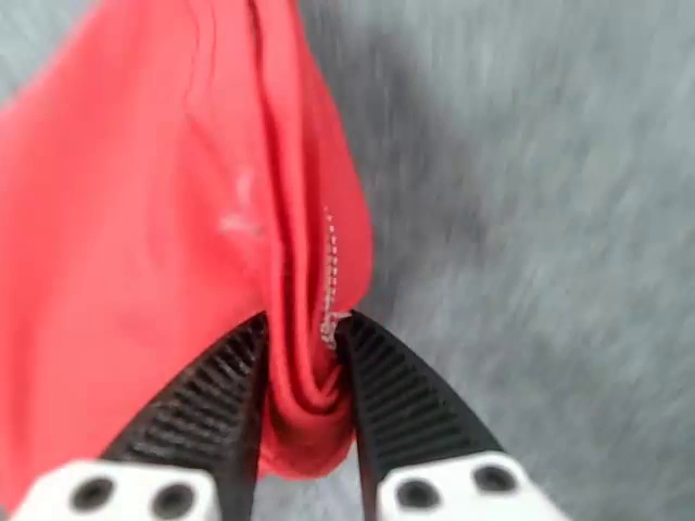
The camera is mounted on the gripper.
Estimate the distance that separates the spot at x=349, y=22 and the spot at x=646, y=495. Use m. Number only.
0.191
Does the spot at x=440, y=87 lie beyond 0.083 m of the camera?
yes
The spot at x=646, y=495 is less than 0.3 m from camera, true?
yes
